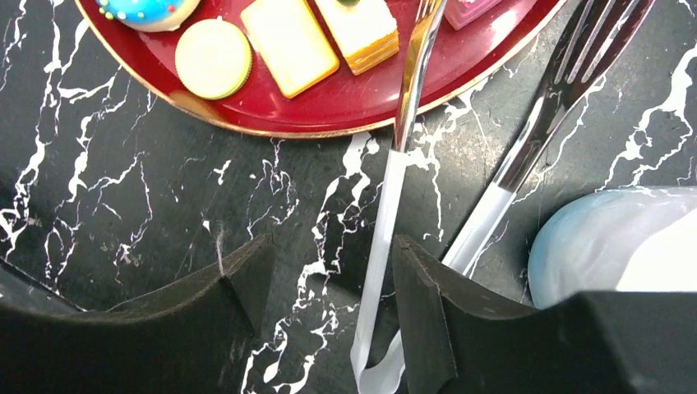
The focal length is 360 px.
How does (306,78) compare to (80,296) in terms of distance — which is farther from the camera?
(80,296)

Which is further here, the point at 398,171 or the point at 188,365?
the point at 398,171

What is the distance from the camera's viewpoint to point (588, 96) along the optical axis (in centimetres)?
18.1

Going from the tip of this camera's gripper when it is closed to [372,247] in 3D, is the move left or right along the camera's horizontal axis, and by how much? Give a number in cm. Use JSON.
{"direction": "right", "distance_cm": 2.1}

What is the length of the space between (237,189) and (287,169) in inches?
1.34

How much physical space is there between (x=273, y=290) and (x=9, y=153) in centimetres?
20.8

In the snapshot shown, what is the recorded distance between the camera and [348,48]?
16.5cm

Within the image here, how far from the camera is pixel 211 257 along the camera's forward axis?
221mm

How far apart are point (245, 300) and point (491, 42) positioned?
0.560ft

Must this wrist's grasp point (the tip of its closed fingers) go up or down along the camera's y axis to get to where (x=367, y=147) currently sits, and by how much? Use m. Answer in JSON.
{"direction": "up", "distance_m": 0.048}

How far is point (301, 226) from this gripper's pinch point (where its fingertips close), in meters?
0.065

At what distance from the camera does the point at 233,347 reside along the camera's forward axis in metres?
0.095

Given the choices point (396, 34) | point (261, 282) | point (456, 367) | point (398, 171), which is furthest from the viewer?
point (398, 171)

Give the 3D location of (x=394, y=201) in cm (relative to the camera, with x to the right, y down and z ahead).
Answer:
(2.4, 0.0, 19.1)

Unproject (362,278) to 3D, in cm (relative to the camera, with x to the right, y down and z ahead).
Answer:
(0.7, 4.5, 20.6)

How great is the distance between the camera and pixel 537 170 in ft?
0.614

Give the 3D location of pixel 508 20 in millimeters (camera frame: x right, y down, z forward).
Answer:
(81, -92, 180)

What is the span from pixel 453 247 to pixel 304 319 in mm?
97

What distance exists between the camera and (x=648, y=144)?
7.00 inches

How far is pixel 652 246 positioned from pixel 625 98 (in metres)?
0.109

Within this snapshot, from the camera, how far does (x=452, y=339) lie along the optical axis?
0.209 ft

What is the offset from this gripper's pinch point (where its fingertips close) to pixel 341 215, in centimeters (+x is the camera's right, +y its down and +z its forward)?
(0.3, -0.9, 5.7)

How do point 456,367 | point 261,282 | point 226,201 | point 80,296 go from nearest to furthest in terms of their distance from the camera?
point 456,367
point 261,282
point 226,201
point 80,296

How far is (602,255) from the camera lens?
11.9cm

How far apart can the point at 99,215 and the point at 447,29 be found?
0.243 meters

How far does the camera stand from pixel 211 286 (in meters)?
0.088

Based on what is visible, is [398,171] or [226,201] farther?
[226,201]
